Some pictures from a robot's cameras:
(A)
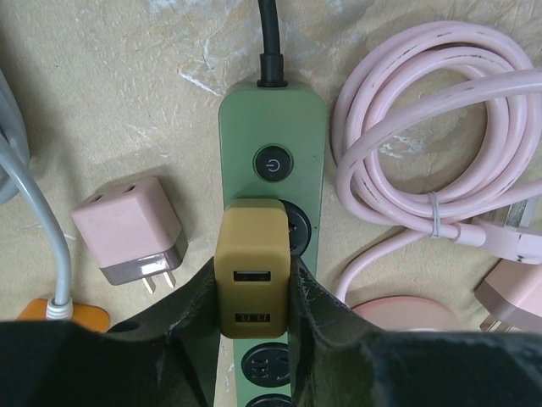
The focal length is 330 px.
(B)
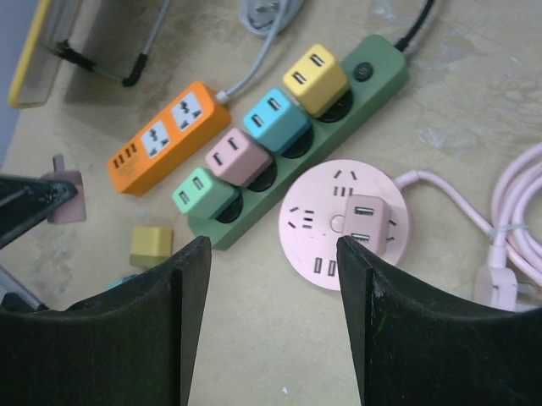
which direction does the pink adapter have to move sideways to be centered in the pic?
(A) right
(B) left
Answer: B
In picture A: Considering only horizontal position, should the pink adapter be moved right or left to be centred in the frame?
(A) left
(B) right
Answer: B
